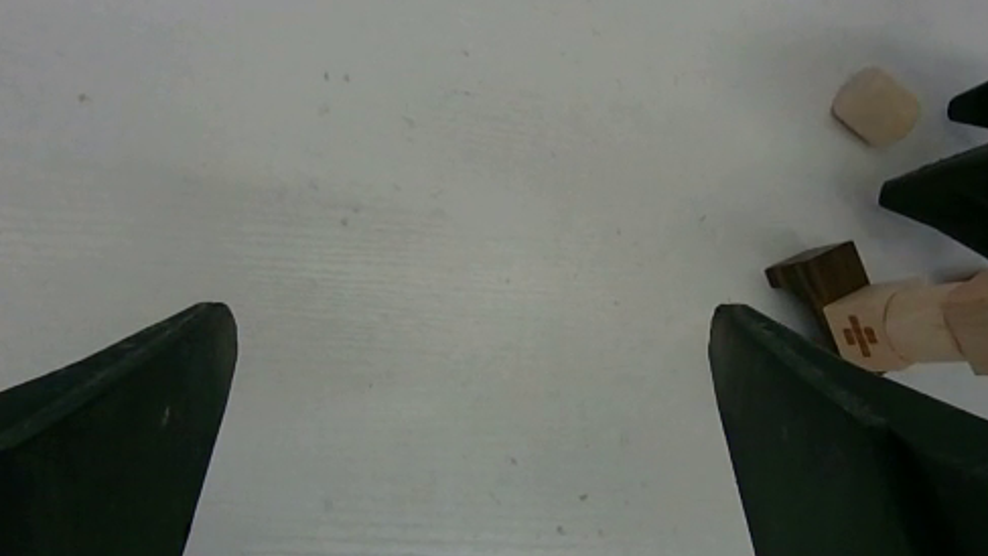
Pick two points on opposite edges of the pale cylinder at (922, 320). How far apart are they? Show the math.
Physical size ≈ 3.0 cm
Edge pixels: (922, 285), (924, 363)
Size in the image = √((924 − 922)² + (363 − 285)²) = 78 px
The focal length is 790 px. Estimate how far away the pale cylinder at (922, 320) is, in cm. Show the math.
Distance = focal length × physical size ÷ size in the image = 790 × 3.0 ÷ 78 = 30.4 cm
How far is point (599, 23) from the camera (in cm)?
36.1
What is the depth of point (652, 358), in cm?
33.8
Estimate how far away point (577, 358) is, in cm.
32.6
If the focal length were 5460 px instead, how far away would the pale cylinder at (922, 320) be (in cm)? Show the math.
Distance = focal length × physical size ÷ size in the image = 5460 × 3.0 ÷ 78 = 210.0 cm
